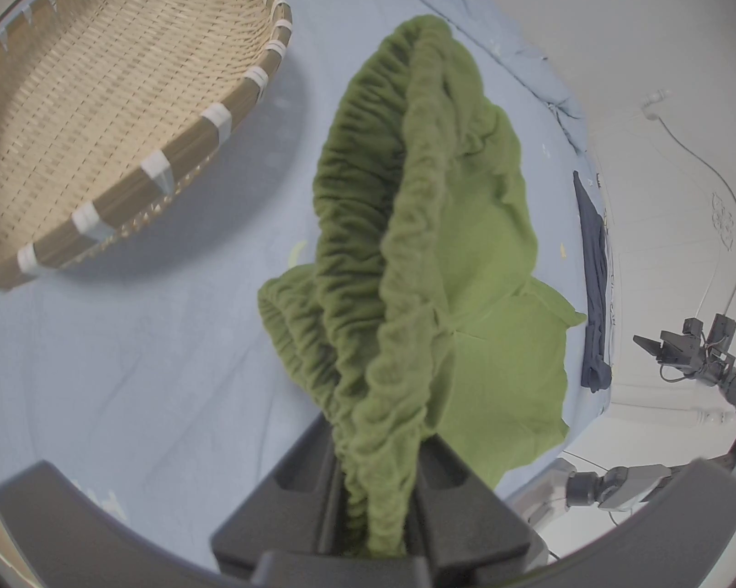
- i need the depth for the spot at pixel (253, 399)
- 5 inches.
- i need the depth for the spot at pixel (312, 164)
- 6 inches.
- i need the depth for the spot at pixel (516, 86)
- 15 inches.
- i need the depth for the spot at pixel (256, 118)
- 5 inches.
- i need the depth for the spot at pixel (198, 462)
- 5 inches.
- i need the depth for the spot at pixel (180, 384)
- 5 inches.
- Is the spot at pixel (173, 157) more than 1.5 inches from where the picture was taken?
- Yes.
